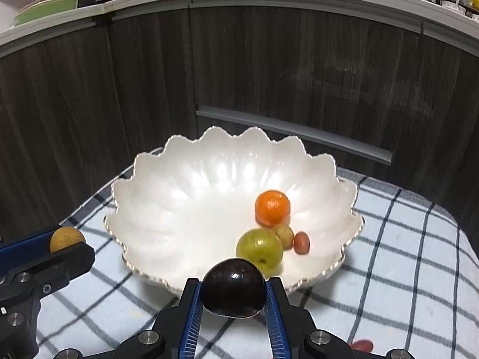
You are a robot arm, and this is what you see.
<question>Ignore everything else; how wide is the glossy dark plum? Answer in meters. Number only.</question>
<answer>0.027</answer>
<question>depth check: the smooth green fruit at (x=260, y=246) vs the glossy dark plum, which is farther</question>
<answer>smooth green fruit</answer>
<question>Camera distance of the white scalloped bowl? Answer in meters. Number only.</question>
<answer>0.350</answer>
